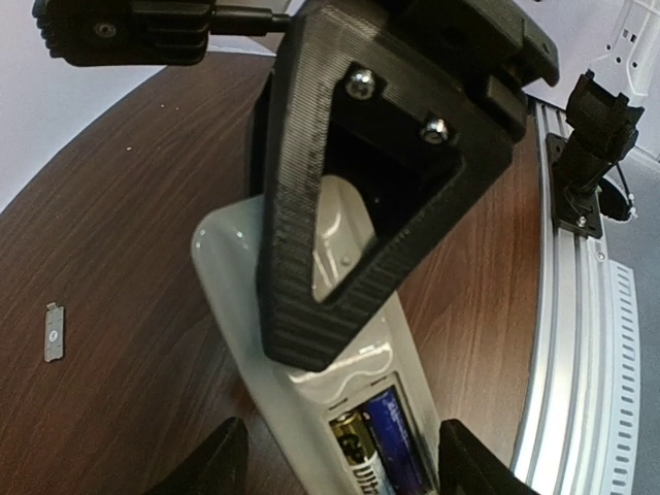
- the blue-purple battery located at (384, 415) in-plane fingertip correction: 11 mm right; 12 mm up
